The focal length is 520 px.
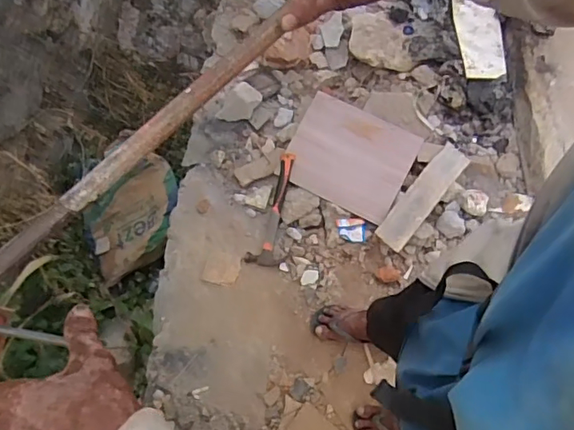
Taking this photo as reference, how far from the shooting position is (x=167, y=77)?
2209 millimetres

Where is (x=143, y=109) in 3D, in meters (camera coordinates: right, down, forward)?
(-0.573, -0.423, 2.087)

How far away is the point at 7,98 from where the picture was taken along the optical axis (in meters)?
1.631

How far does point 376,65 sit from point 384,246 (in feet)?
1.850

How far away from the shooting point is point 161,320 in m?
1.469

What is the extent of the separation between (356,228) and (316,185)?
0.170 m

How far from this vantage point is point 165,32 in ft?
7.727

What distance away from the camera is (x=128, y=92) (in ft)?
6.860

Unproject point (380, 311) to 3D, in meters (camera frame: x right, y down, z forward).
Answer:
(0.169, 0.173, 0.939)

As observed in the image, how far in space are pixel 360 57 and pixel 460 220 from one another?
59.2 cm

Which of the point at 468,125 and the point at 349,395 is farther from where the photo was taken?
the point at 468,125

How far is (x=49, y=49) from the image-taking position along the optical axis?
1.821 metres

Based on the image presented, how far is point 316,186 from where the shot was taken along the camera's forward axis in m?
1.532

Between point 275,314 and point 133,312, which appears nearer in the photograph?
point 275,314

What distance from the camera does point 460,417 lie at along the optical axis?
0.331m

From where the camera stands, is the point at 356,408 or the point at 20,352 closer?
the point at 356,408

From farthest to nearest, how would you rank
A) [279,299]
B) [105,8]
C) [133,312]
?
[105,8]
[133,312]
[279,299]

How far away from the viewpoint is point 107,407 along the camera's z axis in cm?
34.2

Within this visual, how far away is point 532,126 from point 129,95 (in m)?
1.474

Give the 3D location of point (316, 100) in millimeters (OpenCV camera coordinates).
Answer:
(90, -343, 1562)

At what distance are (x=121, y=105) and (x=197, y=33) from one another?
0.516 meters

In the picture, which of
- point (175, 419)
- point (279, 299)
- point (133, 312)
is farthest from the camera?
point (133, 312)

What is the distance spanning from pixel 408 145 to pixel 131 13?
1504 mm
